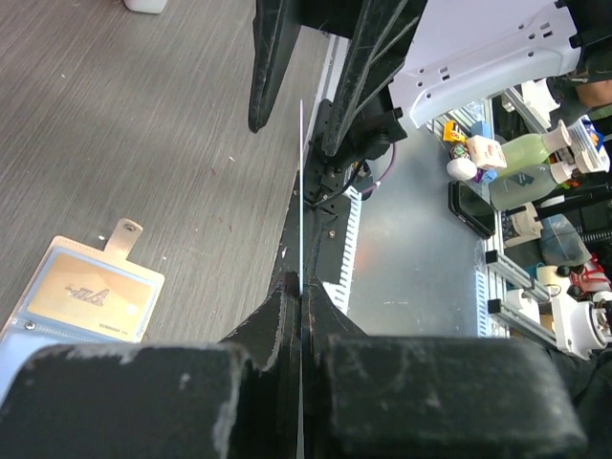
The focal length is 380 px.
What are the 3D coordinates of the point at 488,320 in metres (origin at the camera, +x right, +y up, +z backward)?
(0.366, -0.181, -0.754)

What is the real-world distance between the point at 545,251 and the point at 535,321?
216.5 centimetres

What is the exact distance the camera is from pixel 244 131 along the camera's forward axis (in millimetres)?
505

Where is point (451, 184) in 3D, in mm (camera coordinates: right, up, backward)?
(310, 102, -801)

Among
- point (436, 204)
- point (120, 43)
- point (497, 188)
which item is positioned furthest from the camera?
point (497, 188)

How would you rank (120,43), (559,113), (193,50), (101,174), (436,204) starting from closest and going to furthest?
1. (101,174)
2. (120,43)
3. (193,50)
4. (436,204)
5. (559,113)

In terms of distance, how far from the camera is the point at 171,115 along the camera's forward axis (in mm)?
443

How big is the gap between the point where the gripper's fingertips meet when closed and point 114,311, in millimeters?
263

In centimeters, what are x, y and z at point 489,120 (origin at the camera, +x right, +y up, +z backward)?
(51.9, 31.8, -106.2)

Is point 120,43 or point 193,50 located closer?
point 120,43

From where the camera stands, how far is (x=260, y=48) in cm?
14.8

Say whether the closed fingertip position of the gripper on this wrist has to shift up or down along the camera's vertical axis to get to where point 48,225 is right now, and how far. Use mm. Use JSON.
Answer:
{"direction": "up", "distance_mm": 24}

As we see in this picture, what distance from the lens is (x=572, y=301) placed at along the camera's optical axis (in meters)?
0.902

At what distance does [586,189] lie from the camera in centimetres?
240.4

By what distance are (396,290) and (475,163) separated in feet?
1.339

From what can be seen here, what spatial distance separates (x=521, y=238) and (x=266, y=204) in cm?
243.4

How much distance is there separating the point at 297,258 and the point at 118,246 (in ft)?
0.724

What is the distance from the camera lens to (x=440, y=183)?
791 millimetres

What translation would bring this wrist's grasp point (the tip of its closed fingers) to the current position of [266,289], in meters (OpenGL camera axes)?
(-0.046, -0.052, -0.307)

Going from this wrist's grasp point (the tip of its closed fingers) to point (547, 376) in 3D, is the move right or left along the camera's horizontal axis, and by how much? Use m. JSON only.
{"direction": "right", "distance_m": 0.024}

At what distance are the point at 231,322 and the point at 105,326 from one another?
5.05 inches

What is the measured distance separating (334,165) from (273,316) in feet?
1.614

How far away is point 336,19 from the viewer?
191mm

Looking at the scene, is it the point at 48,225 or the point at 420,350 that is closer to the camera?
the point at 420,350

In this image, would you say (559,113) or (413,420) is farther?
(559,113)

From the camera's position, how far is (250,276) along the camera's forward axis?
1.466 ft

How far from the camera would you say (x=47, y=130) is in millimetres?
354
